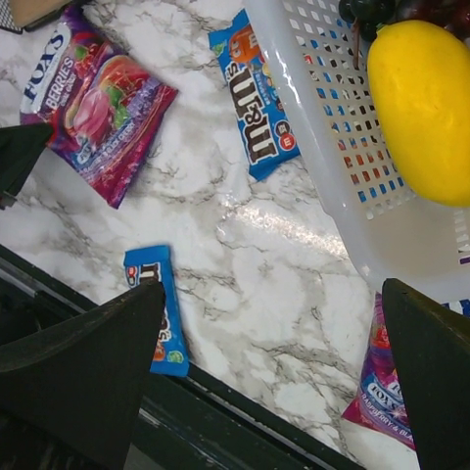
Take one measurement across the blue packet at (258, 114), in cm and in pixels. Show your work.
Physical span ≈ 12.0 cm
Endpoints: (231, 25), (275, 167)
Apparent span = √((275 − 231)² + (167 − 25)²) = 149 px
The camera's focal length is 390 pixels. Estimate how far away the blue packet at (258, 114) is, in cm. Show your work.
Distance from the camera = focal length × physical span ÷ apparent span = 390 × 12.0 ÷ 149 = 31.4 cm
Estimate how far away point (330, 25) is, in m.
0.24
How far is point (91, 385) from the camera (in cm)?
9.4
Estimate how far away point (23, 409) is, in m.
0.07
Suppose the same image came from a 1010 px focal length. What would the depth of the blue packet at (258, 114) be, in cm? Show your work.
Distance from the camera = focal length × physical span ÷ apparent span = 1010 × 12.0 ÷ 149 = 81.3 cm
